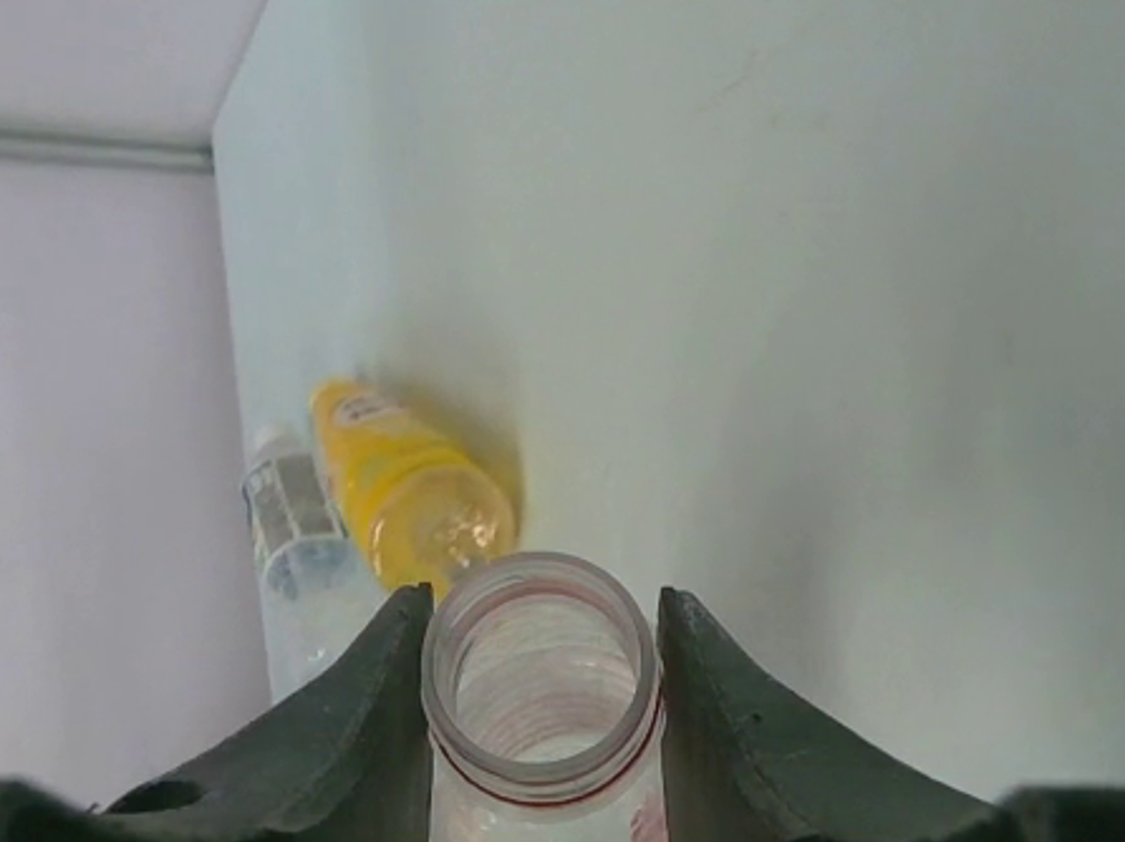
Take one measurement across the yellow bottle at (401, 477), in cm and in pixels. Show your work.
True span ≈ 5.9 cm
Edges: (343, 514), (454, 444)
Span in the image = √((454 − 343)² + (514 − 444)²) = 131 px
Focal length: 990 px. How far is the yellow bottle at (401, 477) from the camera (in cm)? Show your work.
Depth = focal length × true span ÷ span in the image = 990 × 5.9 ÷ 131 = 44.6 cm
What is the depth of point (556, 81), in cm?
39.4
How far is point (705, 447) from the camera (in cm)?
33.2
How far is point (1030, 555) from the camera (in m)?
0.230
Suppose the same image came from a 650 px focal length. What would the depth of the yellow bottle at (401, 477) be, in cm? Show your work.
Depth = focal length × true span ÷ span in the image = 650 × 5.9 ÷ 131 = 29.3 cm
